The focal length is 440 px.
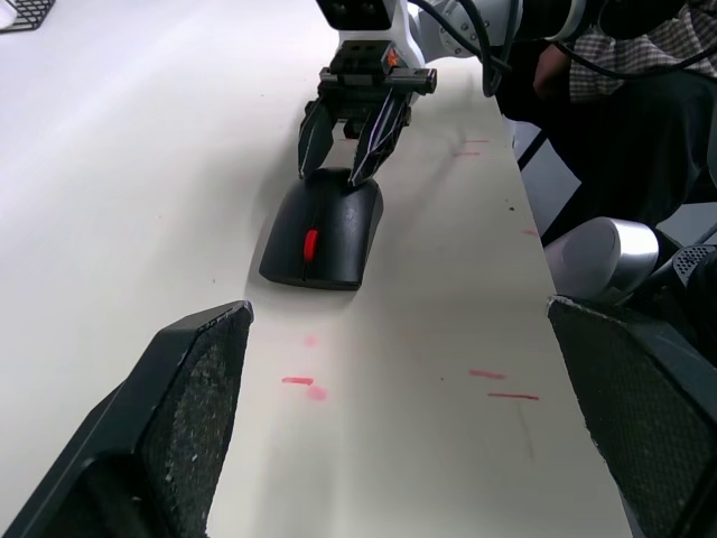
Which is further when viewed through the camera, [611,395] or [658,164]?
[658,164]

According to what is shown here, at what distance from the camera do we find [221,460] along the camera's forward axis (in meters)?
0.080

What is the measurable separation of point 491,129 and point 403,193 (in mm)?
115

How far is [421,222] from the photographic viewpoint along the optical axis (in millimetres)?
279

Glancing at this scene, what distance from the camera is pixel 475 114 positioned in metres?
0.379

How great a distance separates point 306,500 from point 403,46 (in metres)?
0.261

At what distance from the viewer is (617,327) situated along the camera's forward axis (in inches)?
2.99

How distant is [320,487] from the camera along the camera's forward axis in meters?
0.166

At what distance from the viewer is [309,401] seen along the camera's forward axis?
192mm

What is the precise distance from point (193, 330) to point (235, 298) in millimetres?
172

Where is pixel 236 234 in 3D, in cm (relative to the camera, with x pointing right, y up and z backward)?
(-7.6, 2.1, -27.8)

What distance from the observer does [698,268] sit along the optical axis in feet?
1.170

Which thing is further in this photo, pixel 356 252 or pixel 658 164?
pixel 658 164

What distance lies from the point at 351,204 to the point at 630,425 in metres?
0.199

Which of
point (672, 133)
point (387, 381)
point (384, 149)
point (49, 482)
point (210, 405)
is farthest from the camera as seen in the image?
point (672, 133)

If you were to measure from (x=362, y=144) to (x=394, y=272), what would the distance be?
79 mm

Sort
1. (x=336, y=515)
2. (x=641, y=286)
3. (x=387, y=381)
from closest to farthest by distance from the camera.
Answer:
1. (x=336, y=515)
2. (x=387, y=381)
3. (x=641, y=286)

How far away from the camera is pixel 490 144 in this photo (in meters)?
0.344

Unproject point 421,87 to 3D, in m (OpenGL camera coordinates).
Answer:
(0.039, 0.110, -0.269)

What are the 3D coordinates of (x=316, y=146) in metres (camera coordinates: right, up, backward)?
(-0.026, 0.077, -0.282)

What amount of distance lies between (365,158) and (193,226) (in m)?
0.120

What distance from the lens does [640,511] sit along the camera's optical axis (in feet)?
0.233

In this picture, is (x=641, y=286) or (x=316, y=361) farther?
(x=641, y=286)
